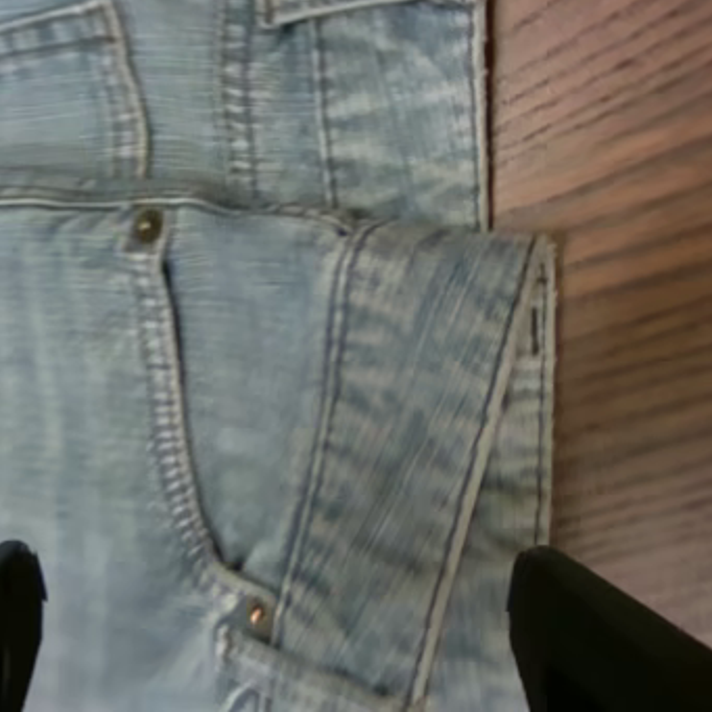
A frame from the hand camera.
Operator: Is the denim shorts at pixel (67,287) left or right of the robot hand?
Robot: left
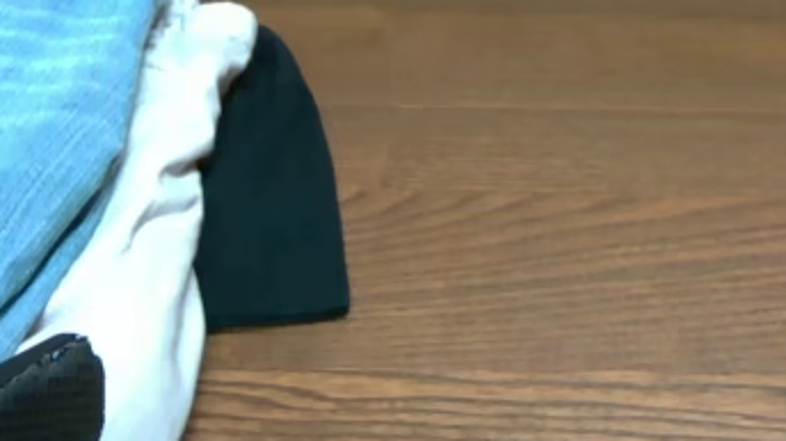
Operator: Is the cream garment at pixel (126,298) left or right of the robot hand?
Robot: left
